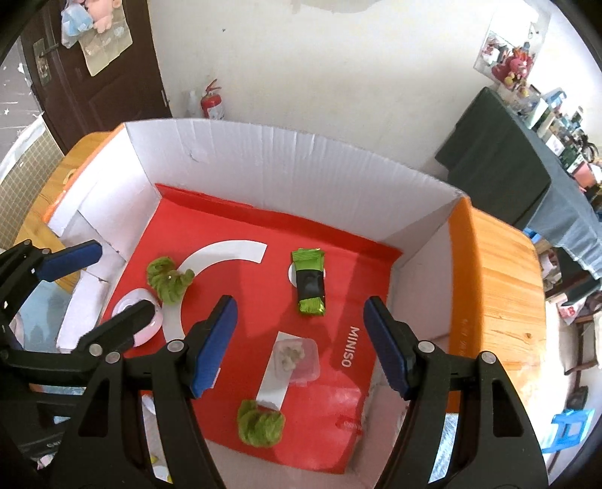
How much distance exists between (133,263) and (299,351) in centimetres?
16.8

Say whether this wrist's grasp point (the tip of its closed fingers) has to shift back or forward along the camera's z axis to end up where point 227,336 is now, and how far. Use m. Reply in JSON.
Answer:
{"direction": "back", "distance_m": 0.032}

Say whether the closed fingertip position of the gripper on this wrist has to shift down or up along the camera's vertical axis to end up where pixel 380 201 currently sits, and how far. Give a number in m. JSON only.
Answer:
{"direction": "up", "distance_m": 0.066}

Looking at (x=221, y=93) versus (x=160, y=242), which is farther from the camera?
(x=221, y=93)

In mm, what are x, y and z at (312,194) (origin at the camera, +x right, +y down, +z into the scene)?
(12, -36, 172)

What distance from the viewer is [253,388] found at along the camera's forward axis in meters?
0.145

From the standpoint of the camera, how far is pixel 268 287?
0.181 meters

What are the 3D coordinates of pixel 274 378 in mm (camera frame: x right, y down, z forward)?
(-16, 100, 149)

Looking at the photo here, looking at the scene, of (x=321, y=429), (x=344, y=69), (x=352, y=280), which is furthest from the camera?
(x=344, y=69)

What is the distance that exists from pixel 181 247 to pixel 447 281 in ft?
0.688

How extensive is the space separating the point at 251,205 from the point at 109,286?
161 millimetres

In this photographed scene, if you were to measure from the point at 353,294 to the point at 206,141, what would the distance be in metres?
0.168

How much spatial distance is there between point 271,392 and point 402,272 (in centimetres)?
14.6

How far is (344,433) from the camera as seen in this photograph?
5.08 inches

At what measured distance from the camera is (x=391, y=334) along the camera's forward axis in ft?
0.263

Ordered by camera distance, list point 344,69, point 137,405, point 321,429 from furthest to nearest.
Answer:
point 344,69 > point 321,429 > point 137,405

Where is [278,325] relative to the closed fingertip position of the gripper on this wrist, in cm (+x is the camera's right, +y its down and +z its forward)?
(-1.4, 2.6, 3.9)

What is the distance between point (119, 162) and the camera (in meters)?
0.141

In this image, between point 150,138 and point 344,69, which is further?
point 344,69

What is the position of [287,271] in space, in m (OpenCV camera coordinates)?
(-0.007, 0.023, 0.188)

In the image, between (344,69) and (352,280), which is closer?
(352,280)

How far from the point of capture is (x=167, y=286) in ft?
0.511

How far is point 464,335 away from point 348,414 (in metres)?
0.107

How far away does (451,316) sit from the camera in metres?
0.106

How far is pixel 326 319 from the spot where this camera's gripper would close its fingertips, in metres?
0.053

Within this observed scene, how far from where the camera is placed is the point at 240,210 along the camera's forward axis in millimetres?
199

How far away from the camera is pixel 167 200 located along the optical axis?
0.211 metres
